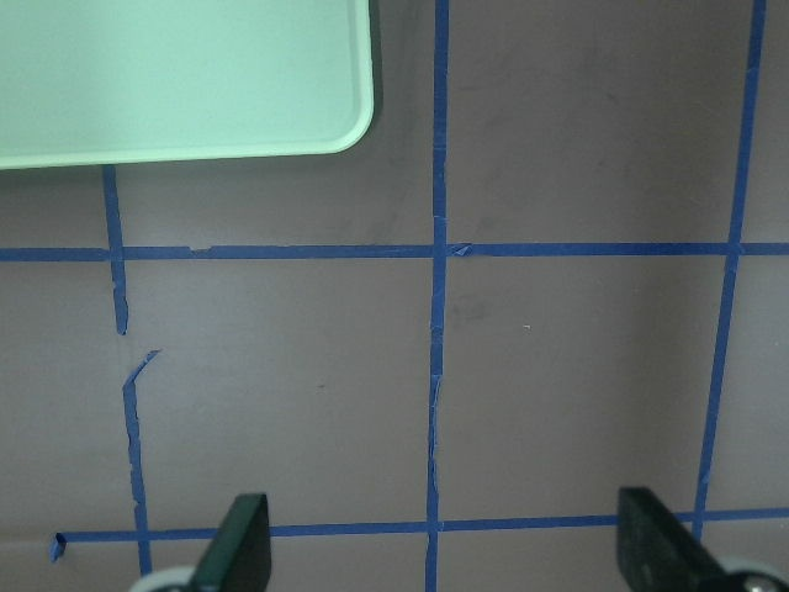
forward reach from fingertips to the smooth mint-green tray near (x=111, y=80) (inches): 10.1
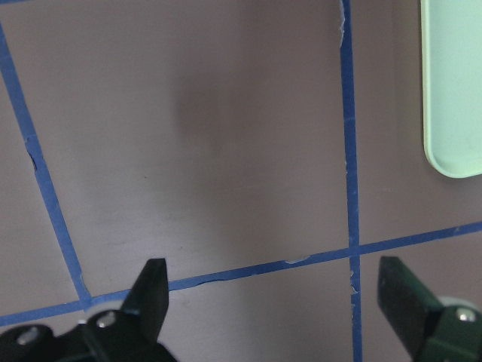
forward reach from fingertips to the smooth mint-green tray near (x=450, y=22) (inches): 5.6
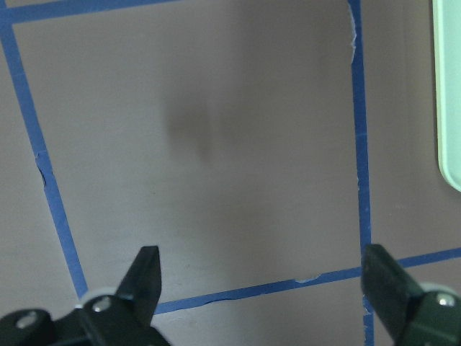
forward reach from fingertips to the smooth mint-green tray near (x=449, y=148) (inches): 5.0
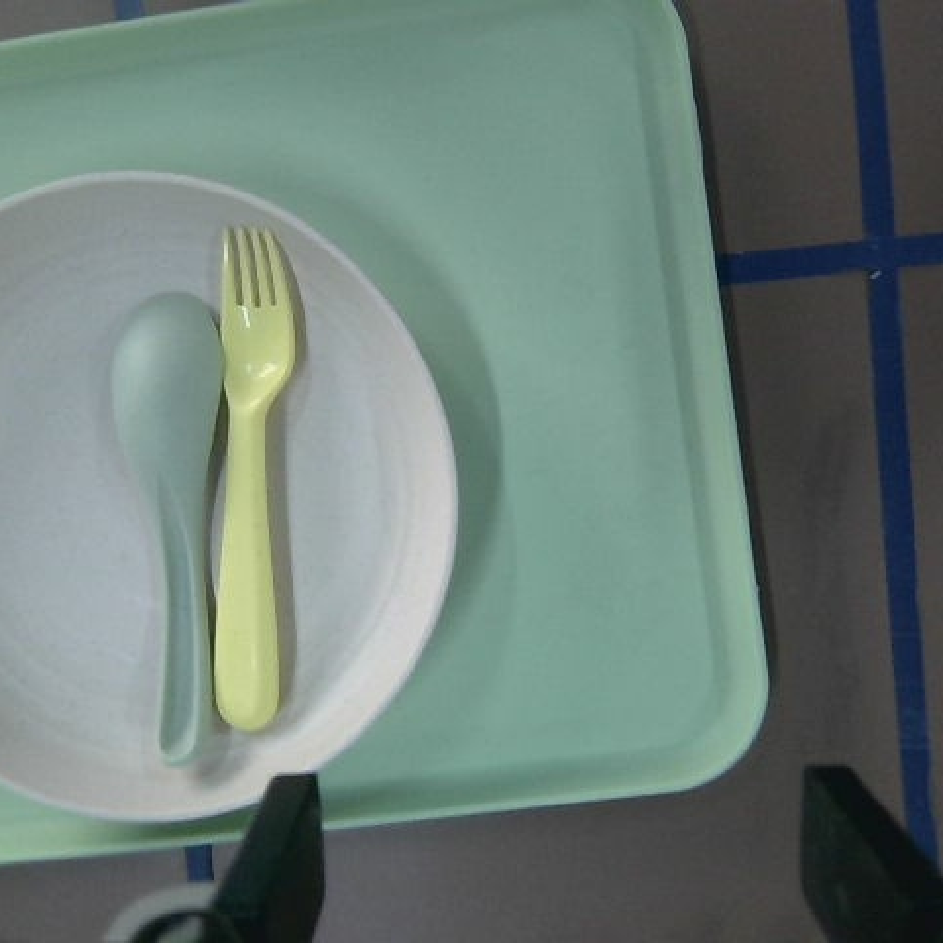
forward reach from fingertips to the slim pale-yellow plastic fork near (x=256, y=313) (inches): 5.5
